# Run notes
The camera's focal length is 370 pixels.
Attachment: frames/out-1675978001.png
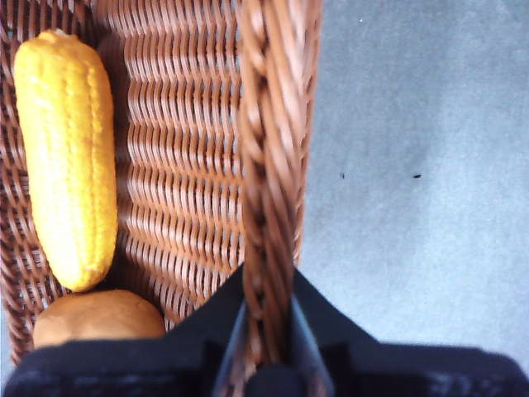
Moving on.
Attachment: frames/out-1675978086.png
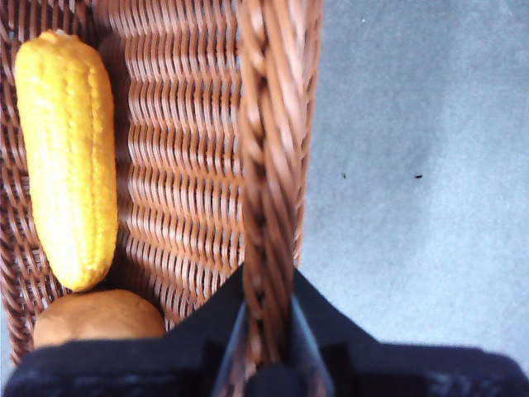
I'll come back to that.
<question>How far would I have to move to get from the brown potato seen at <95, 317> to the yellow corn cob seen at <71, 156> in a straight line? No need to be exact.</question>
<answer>roughly 83 mm</answer>
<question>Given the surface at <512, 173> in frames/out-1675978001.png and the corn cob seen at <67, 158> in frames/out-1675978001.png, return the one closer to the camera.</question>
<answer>the corn cob seen at <67, 158> in frames/out-1675978001.png</answer>
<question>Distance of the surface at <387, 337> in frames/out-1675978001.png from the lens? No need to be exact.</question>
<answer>roughly 298 mm</answer>
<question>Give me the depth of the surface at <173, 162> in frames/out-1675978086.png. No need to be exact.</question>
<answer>roughly 189 mm</answer>
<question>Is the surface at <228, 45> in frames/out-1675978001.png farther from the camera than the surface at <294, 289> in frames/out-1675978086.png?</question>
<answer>yes</answer>
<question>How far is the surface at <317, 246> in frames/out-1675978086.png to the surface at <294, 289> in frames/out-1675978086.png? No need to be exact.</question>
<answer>roughly 200 mm</answer>
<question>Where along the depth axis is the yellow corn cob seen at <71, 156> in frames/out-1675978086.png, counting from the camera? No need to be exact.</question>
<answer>roughly 186 mm</answer>
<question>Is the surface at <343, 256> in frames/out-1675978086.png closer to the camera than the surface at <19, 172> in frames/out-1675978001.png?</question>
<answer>no</answer>
